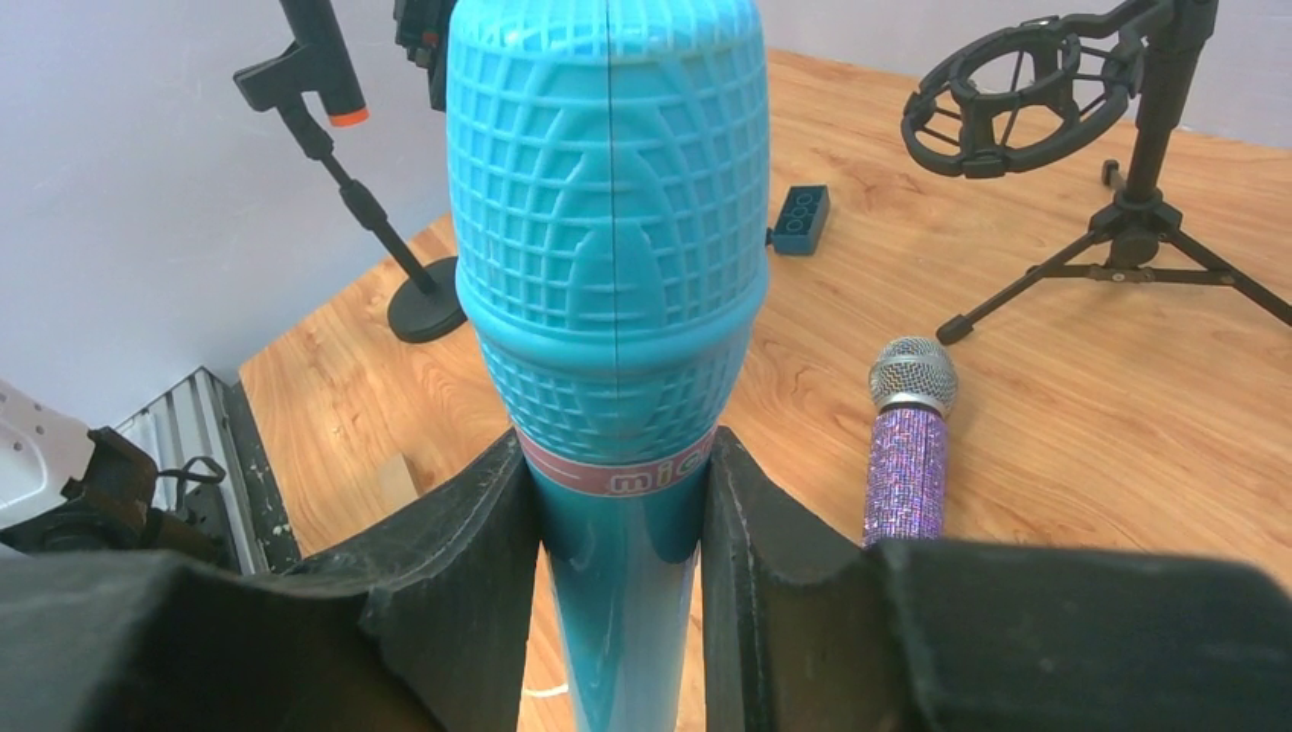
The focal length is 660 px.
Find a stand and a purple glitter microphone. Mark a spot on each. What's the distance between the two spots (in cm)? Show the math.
Stand: pixel (1137, 221), depth ≈ 36.5 cm
Purple glitter microphone: pixel (913, 372), depth ≈ 37.8 cm
Offset in the image plane ≈ 14.9 cm
Depth offset = 37.8 - 36.5 = 1.3 cm
Distance = √(offset in the image plane² + depth offset²) = √(14.9² + 1.3²) = 15.0 cm
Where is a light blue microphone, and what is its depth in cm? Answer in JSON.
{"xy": [607, 90], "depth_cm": 6.5}
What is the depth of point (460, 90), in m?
0.072
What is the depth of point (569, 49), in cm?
6.3
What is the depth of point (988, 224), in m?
0.489
